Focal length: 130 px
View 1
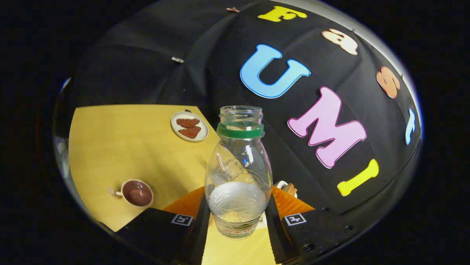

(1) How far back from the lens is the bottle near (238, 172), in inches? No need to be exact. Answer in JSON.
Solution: {"estimate_in": 3}
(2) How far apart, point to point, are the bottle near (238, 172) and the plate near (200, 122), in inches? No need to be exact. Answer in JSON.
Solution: {"estimate_in": 25}
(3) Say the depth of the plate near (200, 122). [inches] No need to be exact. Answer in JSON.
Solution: {"estimate_in": 27}
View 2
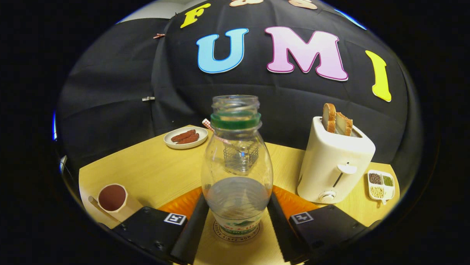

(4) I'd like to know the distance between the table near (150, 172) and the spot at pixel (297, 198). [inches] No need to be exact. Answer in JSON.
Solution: {"estimate_in": 15}
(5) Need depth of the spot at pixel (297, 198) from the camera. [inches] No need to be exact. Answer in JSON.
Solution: {"estimate_in": 4}
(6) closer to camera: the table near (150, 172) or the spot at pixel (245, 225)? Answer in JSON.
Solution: {"estimate": "spot at pixel (245, 225)"}
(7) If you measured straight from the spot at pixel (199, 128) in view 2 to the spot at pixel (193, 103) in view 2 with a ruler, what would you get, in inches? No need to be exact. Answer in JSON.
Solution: {"estimate_in": 9}
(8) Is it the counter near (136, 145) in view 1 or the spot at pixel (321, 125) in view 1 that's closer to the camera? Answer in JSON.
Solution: {"estimate": "counter near (136, 145) in view 1"}
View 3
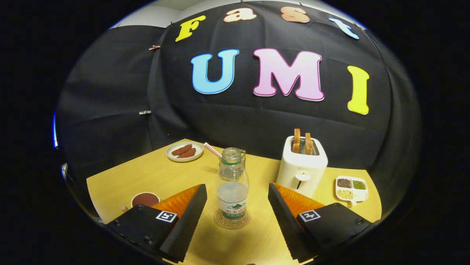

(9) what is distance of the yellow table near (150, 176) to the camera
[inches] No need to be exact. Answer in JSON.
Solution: {"estimate_in": 15}
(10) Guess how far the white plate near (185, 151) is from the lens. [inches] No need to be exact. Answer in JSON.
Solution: {"estimate_in": 23}
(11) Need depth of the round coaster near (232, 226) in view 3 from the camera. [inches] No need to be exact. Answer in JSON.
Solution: {"estimate_in": 8}
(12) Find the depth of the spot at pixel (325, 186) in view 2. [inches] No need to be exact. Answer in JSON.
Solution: {"estimate_in": 6}
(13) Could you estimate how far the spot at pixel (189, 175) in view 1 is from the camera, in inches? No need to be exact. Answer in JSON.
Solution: {"estimate_in": 16}
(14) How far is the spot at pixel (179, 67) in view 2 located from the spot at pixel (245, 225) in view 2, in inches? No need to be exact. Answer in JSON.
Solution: {"estimate_in": 36}
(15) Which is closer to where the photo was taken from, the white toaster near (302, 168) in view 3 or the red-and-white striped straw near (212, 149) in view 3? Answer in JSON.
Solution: {"estimate": "white toaster"}
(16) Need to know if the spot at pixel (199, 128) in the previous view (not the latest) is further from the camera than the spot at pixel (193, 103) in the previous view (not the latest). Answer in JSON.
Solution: {"estimate": false}
